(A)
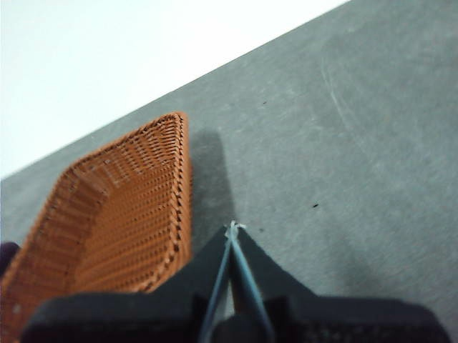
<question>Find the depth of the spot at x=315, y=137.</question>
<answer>About 362mm.</answer>
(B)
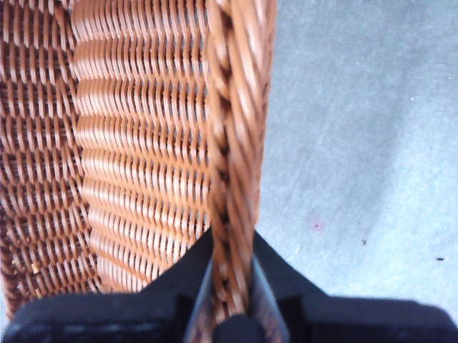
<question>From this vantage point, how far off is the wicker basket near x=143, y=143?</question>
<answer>About 199mm.</answer>
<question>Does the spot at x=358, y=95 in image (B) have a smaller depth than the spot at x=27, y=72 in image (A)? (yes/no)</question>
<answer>Yes.</answer>
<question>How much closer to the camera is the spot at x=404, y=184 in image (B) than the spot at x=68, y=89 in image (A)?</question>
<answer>456mm.</answer>
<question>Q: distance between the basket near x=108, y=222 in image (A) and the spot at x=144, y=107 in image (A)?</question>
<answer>About 399mm.</answer>
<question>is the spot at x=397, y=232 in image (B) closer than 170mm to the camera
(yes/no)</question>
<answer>No.</answer>
